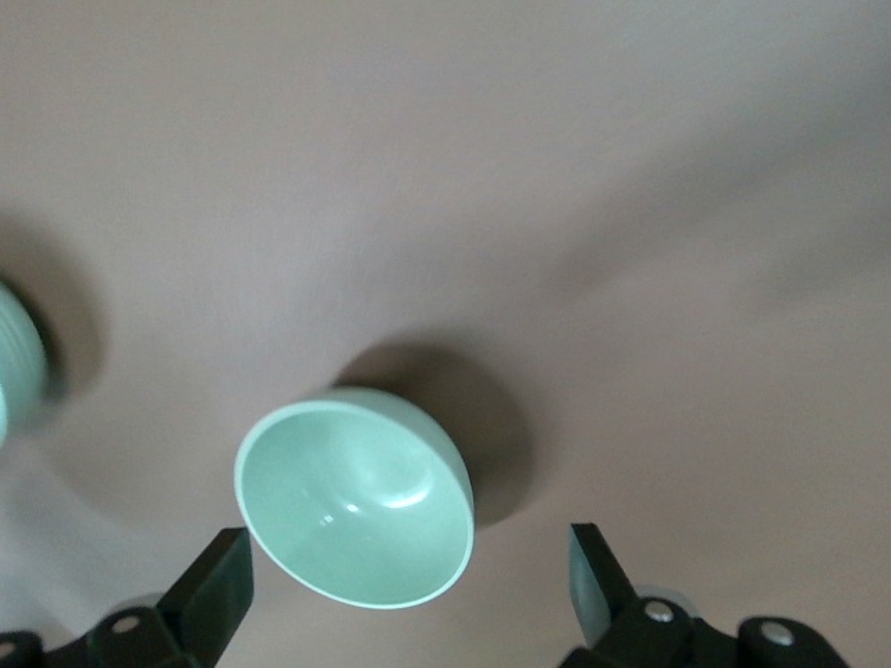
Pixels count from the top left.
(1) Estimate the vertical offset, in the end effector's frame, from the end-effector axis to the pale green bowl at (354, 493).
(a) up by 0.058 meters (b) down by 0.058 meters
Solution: (b) down by 0.058 meters
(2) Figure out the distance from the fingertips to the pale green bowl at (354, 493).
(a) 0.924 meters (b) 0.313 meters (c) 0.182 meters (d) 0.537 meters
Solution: (c) 0.182 meters
